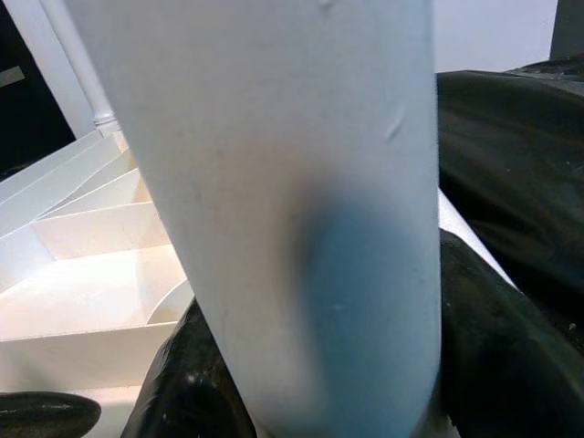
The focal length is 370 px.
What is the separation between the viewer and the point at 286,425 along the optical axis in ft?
0.194

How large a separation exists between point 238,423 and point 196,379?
0.034 feet

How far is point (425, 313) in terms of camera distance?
5.5 centimetres

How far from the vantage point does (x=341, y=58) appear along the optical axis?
0.047 m

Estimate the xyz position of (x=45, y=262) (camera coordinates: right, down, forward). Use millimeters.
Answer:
(-206, 40, 306)

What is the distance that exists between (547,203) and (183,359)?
24.6 cm

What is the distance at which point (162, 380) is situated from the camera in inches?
2.27

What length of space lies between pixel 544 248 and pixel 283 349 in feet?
0.634

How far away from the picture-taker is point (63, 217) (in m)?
0.304

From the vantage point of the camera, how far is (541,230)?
204mm

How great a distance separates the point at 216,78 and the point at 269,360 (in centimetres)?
4.0

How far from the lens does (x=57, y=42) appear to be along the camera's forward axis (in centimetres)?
54.4

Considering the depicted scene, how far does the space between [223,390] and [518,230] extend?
0.208m

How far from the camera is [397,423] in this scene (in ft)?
0.191

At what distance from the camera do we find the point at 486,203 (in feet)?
0.765

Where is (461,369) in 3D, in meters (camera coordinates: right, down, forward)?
(0.026, 0.024, 0.057)

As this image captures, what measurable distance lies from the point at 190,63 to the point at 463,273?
5.5 cm

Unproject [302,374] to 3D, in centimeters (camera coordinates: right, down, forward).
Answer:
(0.1, 2.4, 5.4)
